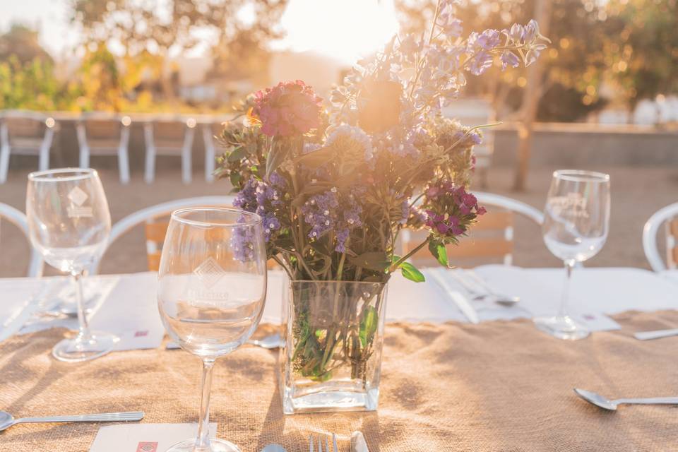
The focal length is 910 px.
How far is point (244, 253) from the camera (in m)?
0.75
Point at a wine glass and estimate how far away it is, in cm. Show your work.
Pixel: (71, 241)
Edges: (61, 168), (87, 359)
Size in pixels = √((87 − 61)² + (359 − 168)²) = 193 px
Physical size ≈ 20.4 cm
Distance from the camera = focal length × physical size ÷ size in pixels = 910 × 20.4 ÷ 193 = 96.2 cm
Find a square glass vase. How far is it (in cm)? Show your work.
Pixel: (331, 346)
Edges: (321, 411), (341, 281)
Size in pixels = √((341 − 321)² + (411 − 281)²) = 132 px
Physical size ≈ 12.5 cm
Distance from the camera = focal length × physical size ÷ size in pixels = 910 × 12.5 ÷ 132 = 86.2 cm
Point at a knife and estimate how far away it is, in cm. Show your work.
Pixel: (454, 296)
Edges: (429, 268), (478, 322)
Size in pixels = √((478 − 429)² + (322 − 268)²) = 73 px
Physical size ≈ 9.3 cm
Distance from the camera = focal length × physical size ÷ size in pixels = 910 × 9.3 ÷ 73 = 115.9 cm
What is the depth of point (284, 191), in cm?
82.7
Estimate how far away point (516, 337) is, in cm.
104.5
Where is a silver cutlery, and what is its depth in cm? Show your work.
Pixel: (259, 342)
Edges: (166, 347), (282, 341)
Size in pixels = √((282 − 166)² + (347 − 341)²) = 116 px
Physical size ≈ 12.9 cm
Distance from the camera = focal length × physical size ÷ size in pixels = 910 × 12.9 ÷ 116 = 101.2 cm
